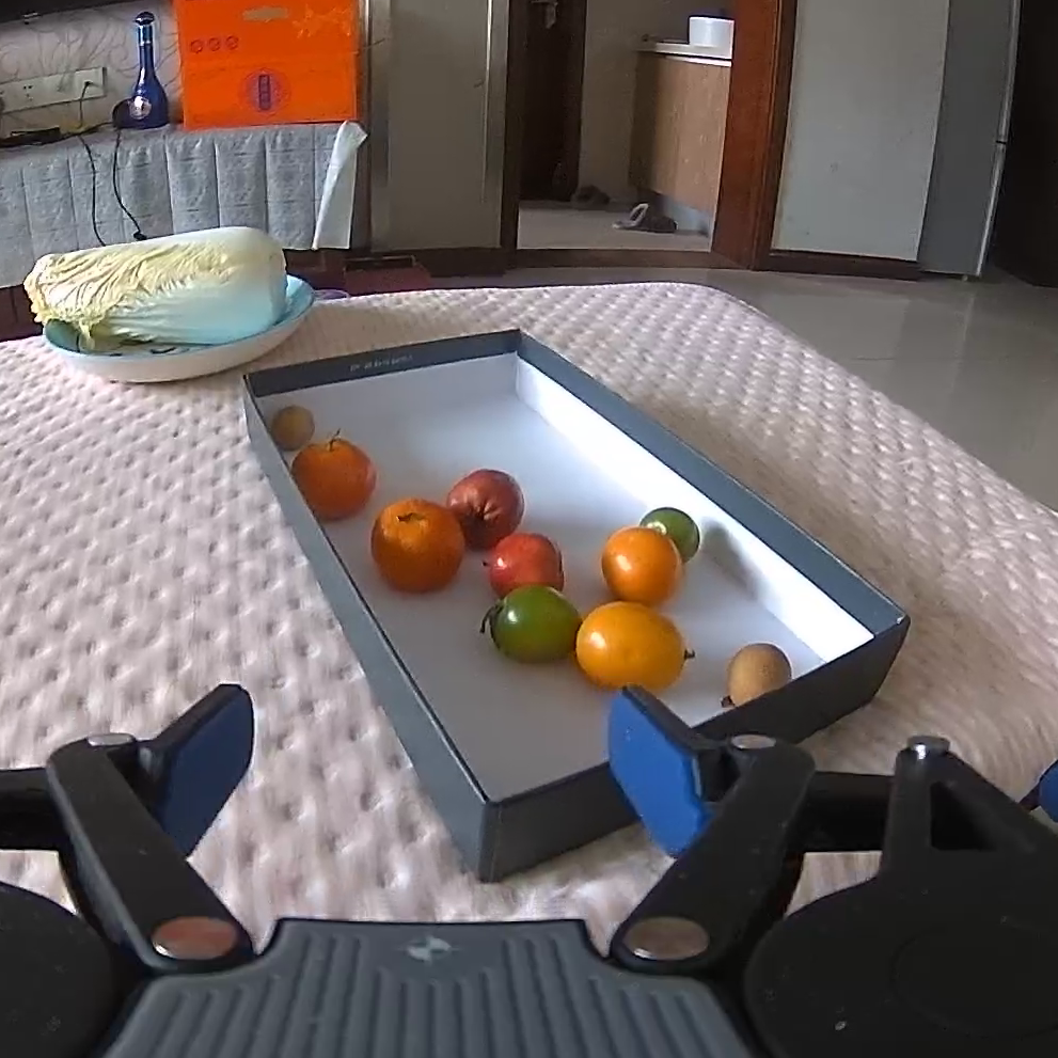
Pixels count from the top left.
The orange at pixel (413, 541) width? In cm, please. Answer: 3.8
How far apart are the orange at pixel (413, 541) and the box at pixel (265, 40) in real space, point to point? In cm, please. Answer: 164.2
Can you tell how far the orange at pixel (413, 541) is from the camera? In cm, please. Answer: 31.4
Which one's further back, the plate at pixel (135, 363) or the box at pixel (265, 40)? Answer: box
